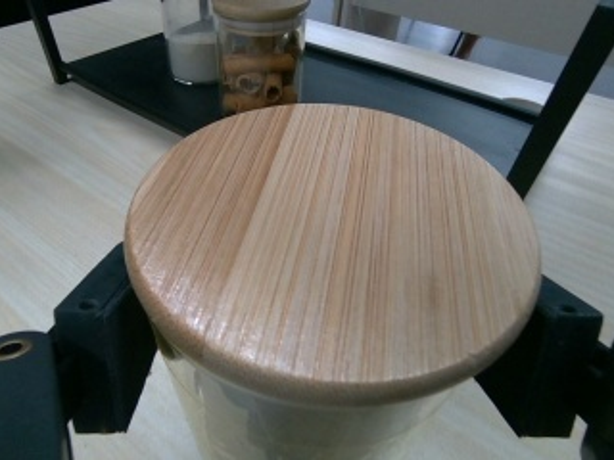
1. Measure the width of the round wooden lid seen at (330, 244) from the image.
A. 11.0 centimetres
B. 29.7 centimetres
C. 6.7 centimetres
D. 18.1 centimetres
C
